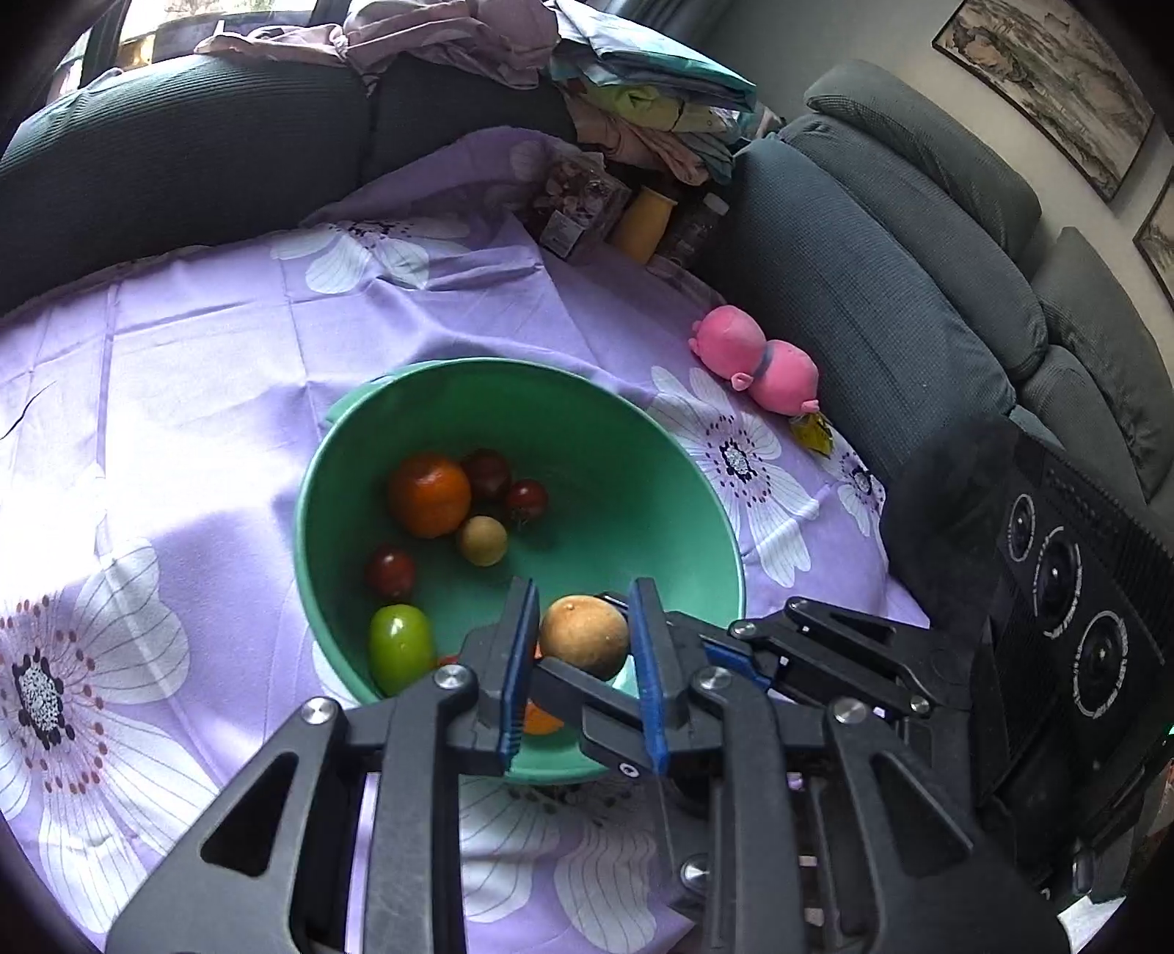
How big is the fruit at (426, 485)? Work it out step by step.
True span: about 4.4 cm
Edges: (417, 454), (441, 535)
Span in pixels = sqrt((441 - 417)^2 + (535 - 454)^2) = 84 px
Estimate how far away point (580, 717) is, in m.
0.100
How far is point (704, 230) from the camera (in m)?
0.596
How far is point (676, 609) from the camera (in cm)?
23.6
